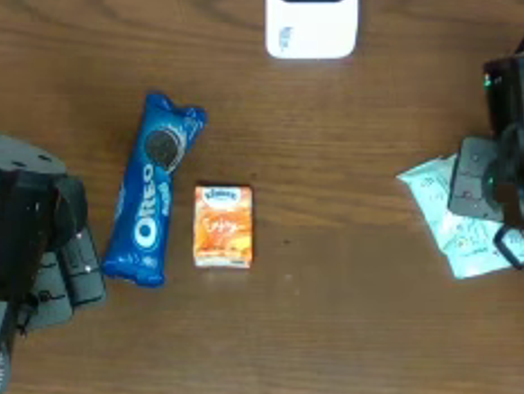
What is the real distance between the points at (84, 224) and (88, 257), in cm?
1.9
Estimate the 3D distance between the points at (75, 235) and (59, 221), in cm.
1.2
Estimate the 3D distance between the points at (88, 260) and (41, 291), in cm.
3.4
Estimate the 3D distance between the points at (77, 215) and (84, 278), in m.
0.036
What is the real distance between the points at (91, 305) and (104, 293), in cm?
1.0
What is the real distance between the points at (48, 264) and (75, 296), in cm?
3.5
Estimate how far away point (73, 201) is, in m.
0.571
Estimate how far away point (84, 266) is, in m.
0.578
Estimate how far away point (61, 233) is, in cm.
57.5
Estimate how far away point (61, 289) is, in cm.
55.9
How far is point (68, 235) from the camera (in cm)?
57.0
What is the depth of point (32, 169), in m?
0.431
